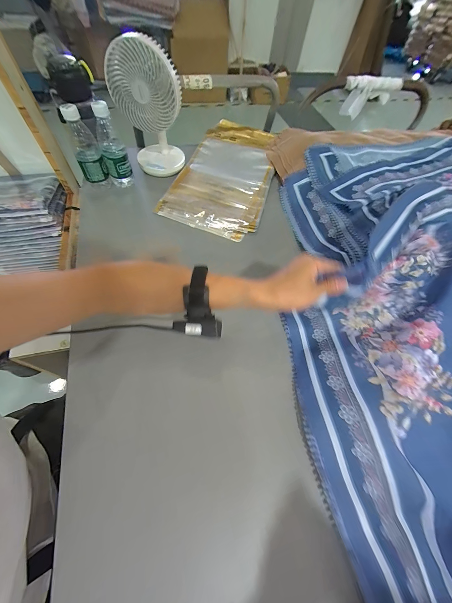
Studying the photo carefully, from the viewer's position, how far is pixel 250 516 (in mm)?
331

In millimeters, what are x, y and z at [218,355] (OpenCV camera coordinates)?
(-14, 102, 423)

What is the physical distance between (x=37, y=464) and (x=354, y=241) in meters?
0.74

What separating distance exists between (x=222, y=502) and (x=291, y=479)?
0.369 feet

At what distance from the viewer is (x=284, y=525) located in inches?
12.48

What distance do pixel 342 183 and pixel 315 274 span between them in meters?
0.41

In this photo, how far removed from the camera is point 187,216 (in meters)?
0.57

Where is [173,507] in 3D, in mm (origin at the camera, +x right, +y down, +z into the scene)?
(-80, 313, 344)

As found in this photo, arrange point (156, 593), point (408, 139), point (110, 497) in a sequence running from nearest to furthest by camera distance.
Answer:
point (156, 593) → point (110, 497) → point (408, 139)

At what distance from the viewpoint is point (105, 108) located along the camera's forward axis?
47.6cm

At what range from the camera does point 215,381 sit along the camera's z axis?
0.42 metres

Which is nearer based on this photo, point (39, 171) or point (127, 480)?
point (127, 480)

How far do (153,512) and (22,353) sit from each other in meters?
0.68

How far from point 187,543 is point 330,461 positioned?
23.2 centimetres

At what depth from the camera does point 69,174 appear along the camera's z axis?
0.59 metres

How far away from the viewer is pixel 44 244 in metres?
0.54

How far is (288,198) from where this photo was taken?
0.62m

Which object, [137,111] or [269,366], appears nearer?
[269,366]

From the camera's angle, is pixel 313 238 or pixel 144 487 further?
pixel 313 238

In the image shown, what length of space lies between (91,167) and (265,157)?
1.577ft

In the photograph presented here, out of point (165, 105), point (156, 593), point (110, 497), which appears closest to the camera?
point (156, 593)

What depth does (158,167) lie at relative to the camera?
2.104 ft

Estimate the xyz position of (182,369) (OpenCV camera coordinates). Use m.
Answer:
(-0.080, 0.125, 0.412)
